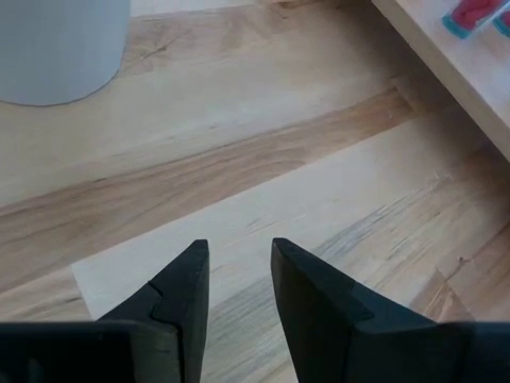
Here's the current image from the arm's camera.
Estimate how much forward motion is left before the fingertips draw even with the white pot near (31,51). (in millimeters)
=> Approximately 48 millimeters
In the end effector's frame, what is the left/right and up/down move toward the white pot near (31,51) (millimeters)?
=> Left: 79 millimeters, then up: 62 millimeters
